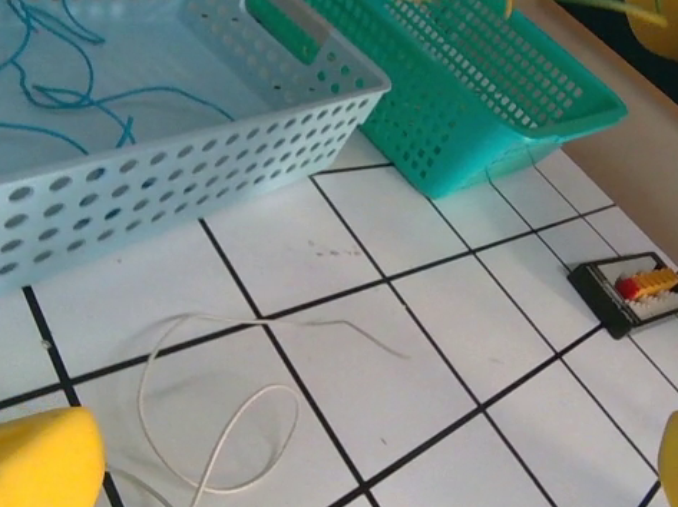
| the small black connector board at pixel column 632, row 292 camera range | 48 cm |
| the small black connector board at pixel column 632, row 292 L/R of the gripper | Right |
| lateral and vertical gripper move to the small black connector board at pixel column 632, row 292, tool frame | Right: 22 cm, down: 19 cm |
